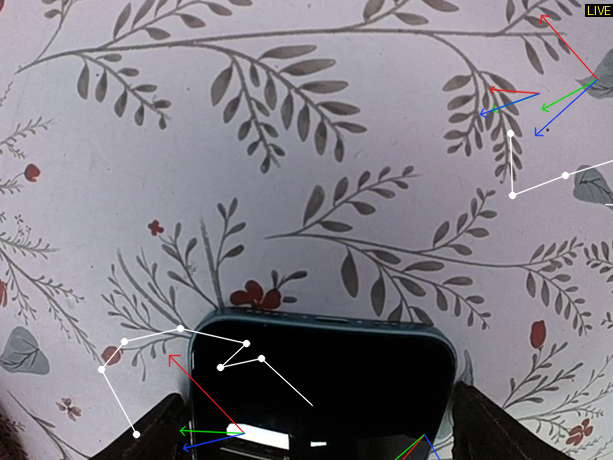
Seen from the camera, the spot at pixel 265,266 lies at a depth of 0.09m.
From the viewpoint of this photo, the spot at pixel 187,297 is 0.09m away.
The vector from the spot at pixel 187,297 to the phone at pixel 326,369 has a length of 0.04m.
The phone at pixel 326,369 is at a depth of 0.09m.
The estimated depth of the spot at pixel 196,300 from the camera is 0.09m.
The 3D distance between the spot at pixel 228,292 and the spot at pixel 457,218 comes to 0.06m.
